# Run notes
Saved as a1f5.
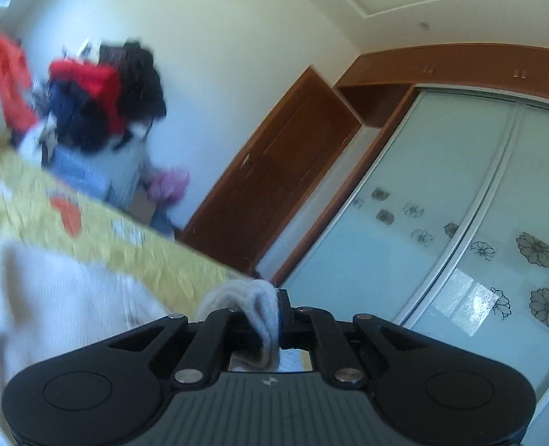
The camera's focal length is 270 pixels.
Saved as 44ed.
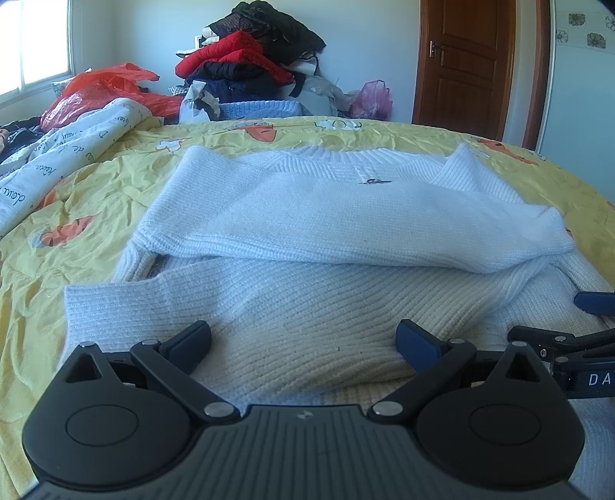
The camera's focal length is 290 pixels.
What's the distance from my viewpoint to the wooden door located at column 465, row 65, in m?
1.62

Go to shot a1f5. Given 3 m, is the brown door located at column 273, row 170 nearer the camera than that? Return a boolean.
True

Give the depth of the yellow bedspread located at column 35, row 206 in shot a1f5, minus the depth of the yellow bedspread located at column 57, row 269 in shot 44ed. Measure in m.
0.18

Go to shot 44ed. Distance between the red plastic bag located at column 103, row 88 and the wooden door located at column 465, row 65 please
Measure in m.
2.36

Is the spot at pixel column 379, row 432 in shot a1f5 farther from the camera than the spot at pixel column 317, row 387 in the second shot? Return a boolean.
False

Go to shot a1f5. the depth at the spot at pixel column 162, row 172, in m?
1.97

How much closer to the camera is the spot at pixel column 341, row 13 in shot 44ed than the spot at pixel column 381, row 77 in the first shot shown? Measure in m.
0.40

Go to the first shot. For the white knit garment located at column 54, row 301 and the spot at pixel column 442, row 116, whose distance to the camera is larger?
spot at pixel column 442, row 116

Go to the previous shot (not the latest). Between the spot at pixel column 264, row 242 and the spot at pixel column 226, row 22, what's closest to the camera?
spot at pixel column 226, row 22

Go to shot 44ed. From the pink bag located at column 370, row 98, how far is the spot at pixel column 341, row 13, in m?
0.77

